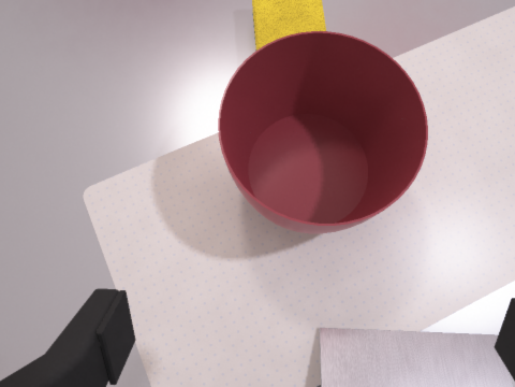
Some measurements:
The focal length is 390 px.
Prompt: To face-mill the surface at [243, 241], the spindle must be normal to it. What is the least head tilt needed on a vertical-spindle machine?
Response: 0 deg

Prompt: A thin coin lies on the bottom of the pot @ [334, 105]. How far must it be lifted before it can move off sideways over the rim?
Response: 10 cm

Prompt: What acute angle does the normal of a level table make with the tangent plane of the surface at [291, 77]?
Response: 8 deg

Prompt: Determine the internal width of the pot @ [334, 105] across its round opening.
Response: 14 cm

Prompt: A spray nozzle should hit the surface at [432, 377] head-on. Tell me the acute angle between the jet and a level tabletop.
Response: 69 deg

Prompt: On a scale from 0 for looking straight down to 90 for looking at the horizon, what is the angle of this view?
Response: 15 deg

